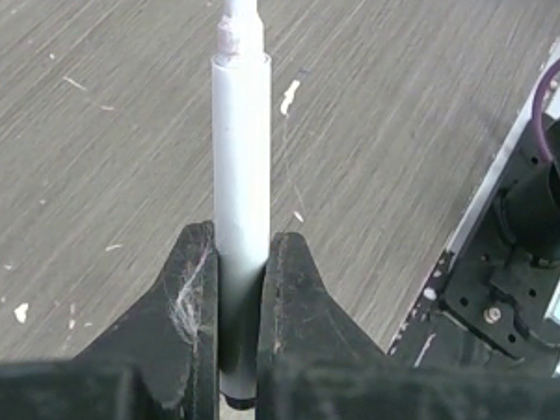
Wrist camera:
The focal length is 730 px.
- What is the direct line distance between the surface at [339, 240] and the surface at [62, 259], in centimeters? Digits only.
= 18.0
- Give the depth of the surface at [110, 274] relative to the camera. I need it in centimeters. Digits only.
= 43.0
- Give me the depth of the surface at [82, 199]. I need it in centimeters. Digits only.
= 44.1
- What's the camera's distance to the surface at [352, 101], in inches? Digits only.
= 21.2
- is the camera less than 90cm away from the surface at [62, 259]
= yes
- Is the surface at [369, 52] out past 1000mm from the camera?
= no
